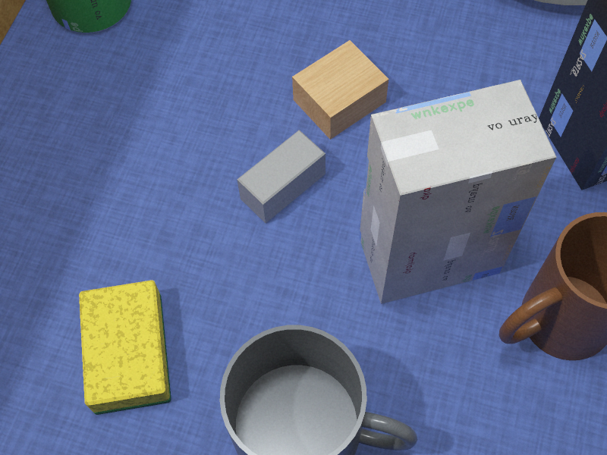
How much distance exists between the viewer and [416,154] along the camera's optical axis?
1.634 ft

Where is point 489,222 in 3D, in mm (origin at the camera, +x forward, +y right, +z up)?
(557, 123, 3)

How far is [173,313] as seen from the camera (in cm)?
64.2

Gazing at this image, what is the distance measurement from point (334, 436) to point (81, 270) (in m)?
0.23

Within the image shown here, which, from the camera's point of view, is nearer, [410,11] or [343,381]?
[343,381]

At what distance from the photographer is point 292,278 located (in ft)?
2.14

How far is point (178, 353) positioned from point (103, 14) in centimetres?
31.4

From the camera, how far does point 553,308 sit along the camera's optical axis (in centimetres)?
56.8

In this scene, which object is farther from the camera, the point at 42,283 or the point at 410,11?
the point at 410,11

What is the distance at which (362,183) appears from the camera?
689mm

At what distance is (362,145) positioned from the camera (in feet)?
2.31

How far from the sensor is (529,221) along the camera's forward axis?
671 millimetres

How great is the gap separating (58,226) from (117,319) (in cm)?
11.4

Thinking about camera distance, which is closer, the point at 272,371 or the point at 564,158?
the point at 272,371

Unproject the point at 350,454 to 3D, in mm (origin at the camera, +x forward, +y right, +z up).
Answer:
(558, 31, -150)

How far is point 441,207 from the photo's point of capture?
0.52 m

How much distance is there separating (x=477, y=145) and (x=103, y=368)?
0.30 metres
